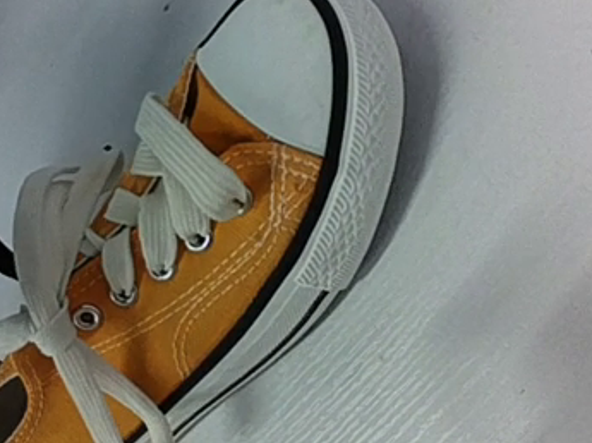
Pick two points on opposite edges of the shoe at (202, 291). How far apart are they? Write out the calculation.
Actual span ≈ 9.0 cm
Opposite edges: (76, 169), (273, 359)
Span in pixels = √((273 − 76)² + (359 − 169)²) = 274 px
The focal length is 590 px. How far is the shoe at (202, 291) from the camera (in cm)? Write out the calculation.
Distance from the camera = focal length × actual span ÷ span in pixels = 590 × 9.0 ÷ 274 = 19.4 cm
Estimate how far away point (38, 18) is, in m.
0.380
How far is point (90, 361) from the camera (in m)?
0.173
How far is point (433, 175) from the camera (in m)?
0.170
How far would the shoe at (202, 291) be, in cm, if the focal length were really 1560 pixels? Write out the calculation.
Distance from the camera = focal length × actual span ÷ span in pixels = 1560 × 9.0 ÷ 274 = 51.2 cm
